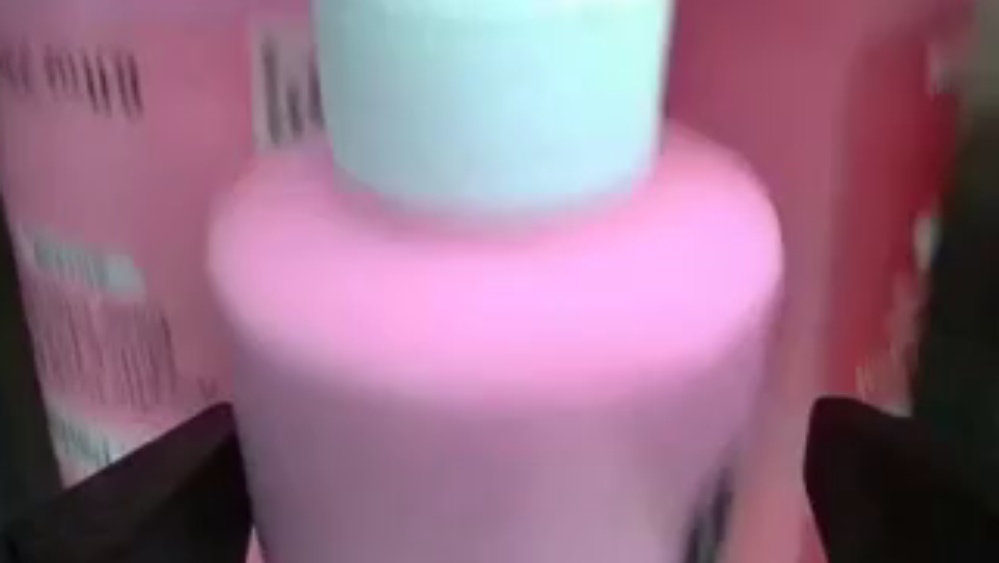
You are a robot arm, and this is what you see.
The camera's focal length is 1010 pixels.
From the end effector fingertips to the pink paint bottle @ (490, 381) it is 4 cm.
